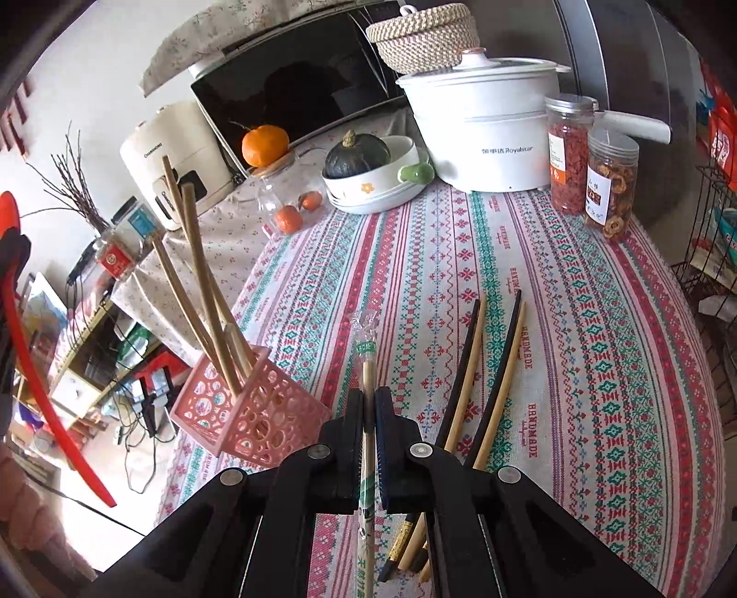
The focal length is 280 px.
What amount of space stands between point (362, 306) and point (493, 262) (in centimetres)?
14.8

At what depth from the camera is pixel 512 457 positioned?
0.540 feet

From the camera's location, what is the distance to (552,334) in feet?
0.673

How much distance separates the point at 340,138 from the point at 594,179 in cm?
51.2

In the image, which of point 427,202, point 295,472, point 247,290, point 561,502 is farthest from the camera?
point 247,290

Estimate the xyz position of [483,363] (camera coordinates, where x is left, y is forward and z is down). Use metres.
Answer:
(-0.092, 0.217, 0.033)

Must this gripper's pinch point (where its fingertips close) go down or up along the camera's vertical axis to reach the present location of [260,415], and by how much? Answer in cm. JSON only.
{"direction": "down", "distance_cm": 2.4}

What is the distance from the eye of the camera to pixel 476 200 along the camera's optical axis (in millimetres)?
346

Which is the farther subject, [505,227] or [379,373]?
[505,227]

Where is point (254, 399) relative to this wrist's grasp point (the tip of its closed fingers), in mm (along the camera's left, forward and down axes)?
(75, 36, 12)

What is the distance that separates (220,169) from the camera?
20.66 inches

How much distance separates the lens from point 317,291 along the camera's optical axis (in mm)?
349

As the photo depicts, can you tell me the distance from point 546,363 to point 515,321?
4.9 cm

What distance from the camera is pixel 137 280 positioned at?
1.840 ft

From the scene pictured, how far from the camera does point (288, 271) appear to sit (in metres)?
0.399

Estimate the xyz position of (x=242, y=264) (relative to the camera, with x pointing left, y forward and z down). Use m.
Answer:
(0.329, 0.663, -0.152)

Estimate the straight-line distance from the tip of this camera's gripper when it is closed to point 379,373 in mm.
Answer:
121

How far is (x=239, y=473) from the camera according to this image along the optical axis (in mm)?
61

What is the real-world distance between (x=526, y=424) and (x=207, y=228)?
0.701 m

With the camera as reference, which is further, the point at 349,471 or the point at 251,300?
the point at 251,300

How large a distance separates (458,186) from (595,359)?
0.299 m

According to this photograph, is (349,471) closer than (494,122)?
Yes

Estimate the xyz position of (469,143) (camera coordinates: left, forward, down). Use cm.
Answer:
(-12.0, 28.0, -22.0)

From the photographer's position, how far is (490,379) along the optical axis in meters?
0.207

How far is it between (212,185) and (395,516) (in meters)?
0.695

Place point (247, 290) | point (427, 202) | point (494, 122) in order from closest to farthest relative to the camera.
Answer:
1. point (494, 122)
2. point (427, 202)
3. point (247, 290)

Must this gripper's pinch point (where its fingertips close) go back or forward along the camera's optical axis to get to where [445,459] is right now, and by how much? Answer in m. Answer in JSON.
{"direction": "back", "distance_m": 0.061}
